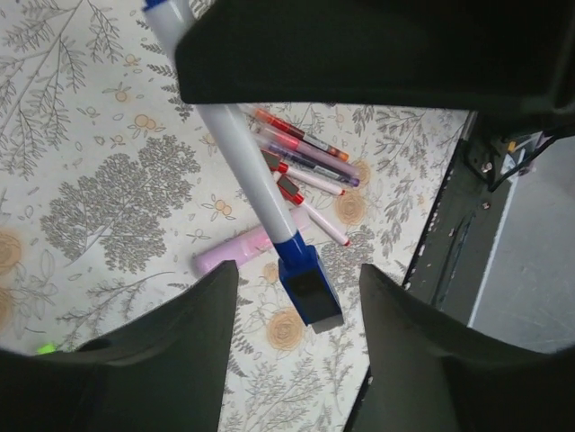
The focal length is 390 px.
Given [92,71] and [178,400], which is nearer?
[178,400]

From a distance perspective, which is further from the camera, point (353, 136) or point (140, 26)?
point (353, 136)

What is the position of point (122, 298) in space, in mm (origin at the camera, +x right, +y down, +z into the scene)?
(-130, 65, 310)

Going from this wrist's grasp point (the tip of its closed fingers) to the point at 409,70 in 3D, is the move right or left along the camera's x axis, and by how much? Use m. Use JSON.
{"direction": "right", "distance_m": 0.021}

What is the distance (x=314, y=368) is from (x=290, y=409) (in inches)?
1.73

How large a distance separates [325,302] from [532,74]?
0.084 m

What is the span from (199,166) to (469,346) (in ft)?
1.008

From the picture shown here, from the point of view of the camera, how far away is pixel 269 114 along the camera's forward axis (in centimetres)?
37.7

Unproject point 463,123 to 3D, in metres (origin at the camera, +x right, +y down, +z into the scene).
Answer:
(0.244, -0.128, 0.524)

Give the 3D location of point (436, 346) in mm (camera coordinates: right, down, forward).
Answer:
(27, 24, 69)

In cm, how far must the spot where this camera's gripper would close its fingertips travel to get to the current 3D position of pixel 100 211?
22.1

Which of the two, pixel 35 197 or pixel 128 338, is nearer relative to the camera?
pixel 128 338

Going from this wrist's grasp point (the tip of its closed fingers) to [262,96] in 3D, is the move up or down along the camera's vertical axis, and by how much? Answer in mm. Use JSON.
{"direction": "up", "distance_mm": 47}

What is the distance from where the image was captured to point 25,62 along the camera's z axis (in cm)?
29.3

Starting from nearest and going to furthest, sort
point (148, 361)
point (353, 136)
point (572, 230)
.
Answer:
point (148, 361)
point (353, 136)
point (572, 230)

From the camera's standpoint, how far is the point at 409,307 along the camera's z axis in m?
0.096

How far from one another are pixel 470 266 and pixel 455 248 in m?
0.037

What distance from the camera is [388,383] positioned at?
9.4cm

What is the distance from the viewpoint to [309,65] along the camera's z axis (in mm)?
82

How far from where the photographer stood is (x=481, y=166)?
521mm

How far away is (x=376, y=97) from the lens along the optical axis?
0.275ft

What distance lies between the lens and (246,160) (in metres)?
0.101

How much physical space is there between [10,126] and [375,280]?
29.4 centimetres

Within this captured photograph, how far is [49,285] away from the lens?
0.288 m

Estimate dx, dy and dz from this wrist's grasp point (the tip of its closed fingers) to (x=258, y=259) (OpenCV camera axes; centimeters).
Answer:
(-3.2, 2.1, 21.7)

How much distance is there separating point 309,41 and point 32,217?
28.3 cm

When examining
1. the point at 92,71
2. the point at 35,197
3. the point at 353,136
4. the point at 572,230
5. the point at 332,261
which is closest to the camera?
the point at 35,197
